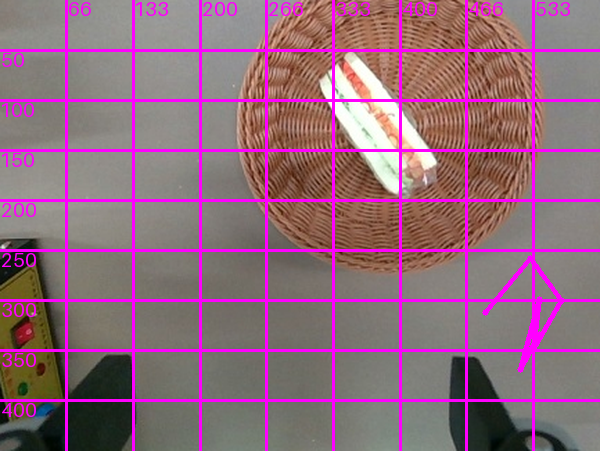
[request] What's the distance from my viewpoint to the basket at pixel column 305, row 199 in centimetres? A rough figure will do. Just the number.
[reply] 57
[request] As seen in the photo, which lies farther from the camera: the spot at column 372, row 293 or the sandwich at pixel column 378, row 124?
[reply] spot at column 372, row 293
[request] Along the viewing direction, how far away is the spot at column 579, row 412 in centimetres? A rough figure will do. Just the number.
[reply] 65
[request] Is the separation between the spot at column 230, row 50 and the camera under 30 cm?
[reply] No
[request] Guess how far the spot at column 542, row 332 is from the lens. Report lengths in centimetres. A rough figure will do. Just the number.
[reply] 62
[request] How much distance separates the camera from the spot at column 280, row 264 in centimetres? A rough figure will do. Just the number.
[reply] 62
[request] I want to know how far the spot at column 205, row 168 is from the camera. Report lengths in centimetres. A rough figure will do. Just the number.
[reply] 59
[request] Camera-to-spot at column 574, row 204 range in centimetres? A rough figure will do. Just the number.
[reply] 57
